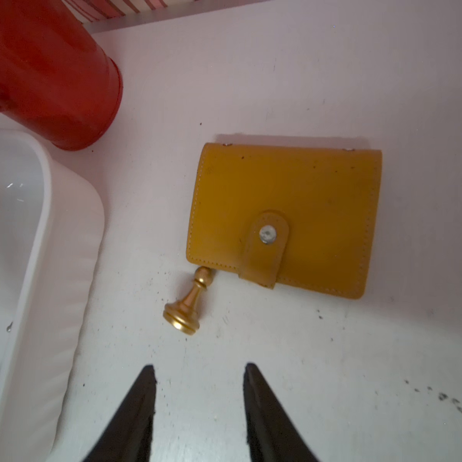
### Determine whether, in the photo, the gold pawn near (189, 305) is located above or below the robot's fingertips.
above

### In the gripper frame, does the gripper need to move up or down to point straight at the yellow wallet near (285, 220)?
up

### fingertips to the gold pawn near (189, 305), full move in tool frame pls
left by 9mm, then down by 26mm, then forward by 65mm

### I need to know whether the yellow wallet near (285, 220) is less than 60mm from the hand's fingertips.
no

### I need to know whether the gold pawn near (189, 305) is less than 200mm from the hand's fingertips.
yes

